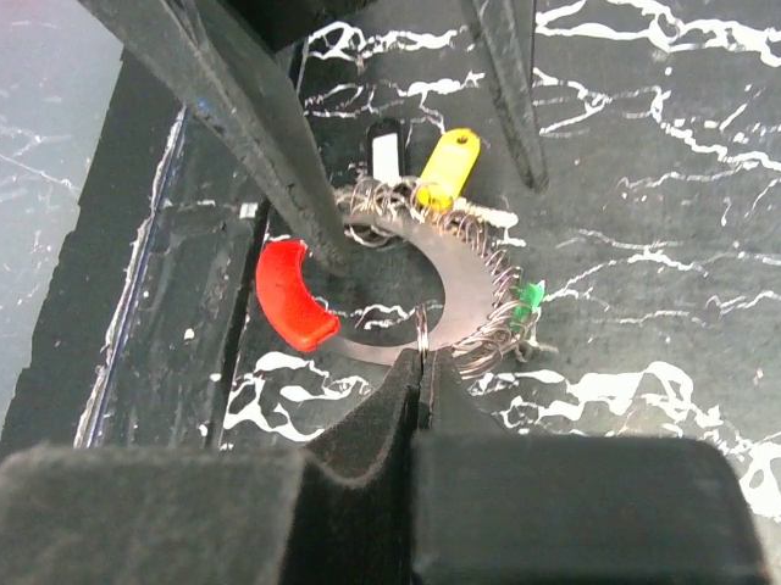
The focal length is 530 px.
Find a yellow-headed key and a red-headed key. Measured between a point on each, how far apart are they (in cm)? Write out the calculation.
Yellow-headed key: at (457, 151), depth ≈ 25.9 cm
Red-headed key: at (302, 328), depth ≈ 17.3 cm
Difference across the image ≈ 9.7 cm
Depth difference = 25.9 - 17.3 = 8.6 cm
Straight-line distance = √(difference across the image² + depth difference²) = √(9.7² + 8.6²) = 13.0 cm
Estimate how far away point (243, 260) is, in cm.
28.6
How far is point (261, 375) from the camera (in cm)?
26.1
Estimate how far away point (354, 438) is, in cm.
8.3
